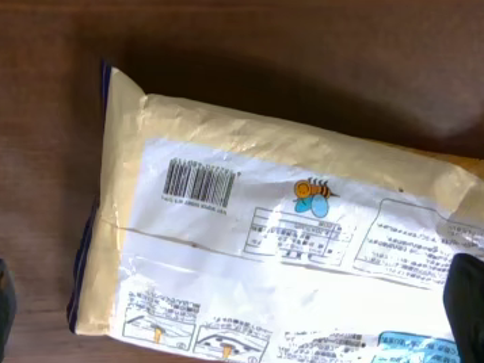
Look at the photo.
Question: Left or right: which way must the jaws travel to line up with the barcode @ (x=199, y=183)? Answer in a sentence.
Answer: It's left for the barcode @ (x=199, y=183).

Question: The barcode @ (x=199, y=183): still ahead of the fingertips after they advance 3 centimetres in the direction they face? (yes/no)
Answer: Yes.

